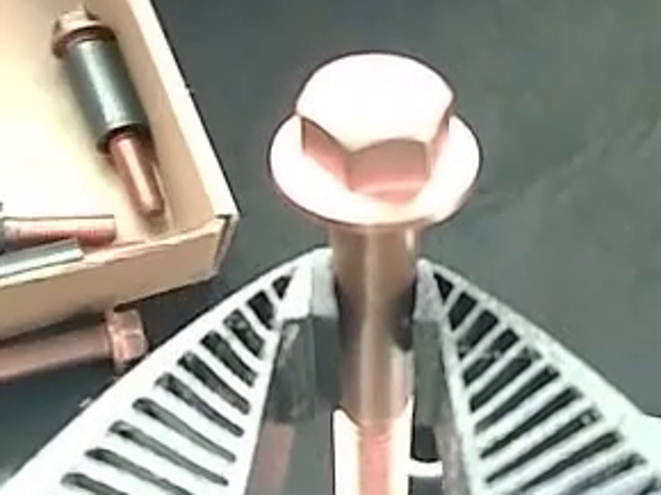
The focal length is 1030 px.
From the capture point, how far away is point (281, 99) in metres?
0.449

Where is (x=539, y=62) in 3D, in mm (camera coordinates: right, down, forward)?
(100, -89, 485)

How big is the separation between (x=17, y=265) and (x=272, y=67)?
147 millimetres

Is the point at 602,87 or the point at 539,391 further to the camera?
the point at 602,87

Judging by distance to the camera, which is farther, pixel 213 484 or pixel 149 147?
pixel 149 147

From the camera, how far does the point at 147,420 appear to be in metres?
0.105

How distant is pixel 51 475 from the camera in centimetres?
9.9

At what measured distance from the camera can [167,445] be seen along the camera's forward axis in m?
0.102

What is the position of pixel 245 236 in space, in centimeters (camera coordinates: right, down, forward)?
(-3.2, -0.5, 40.1)

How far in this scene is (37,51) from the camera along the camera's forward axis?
1.460 ft

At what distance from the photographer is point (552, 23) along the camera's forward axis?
506 mm

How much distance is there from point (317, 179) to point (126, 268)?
10.15 inches

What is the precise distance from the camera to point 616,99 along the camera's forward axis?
1.560 ft

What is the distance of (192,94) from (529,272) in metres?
0.161

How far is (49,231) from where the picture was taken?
0.387 m

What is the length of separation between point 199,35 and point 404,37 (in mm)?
95

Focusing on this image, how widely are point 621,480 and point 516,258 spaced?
1.042ft

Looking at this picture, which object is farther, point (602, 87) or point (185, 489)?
point (602, 87)

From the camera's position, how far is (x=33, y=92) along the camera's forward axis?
1.416 feet

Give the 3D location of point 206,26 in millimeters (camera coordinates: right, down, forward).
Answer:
(-56, -100, 472)
